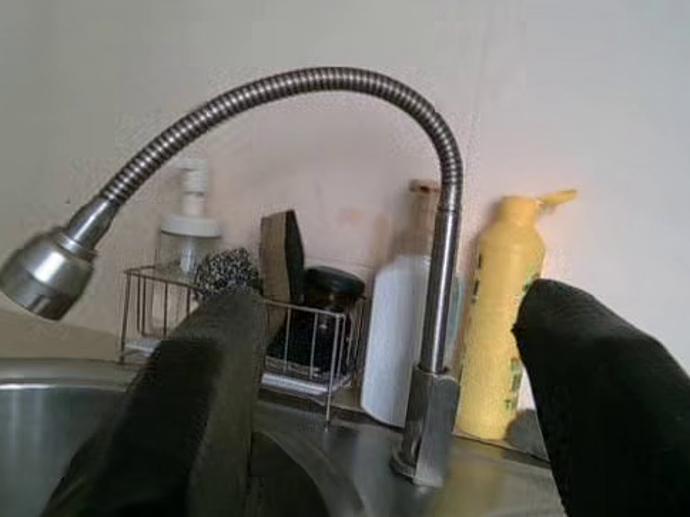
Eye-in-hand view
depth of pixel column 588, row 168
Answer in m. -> 0.445m.
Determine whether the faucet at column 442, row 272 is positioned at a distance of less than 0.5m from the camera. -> Yes.
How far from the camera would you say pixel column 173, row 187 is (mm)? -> 558mm.
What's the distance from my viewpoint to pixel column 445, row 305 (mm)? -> 373mm.
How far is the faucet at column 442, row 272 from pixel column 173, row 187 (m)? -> 0.307m.
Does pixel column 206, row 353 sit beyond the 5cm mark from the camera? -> Yes.
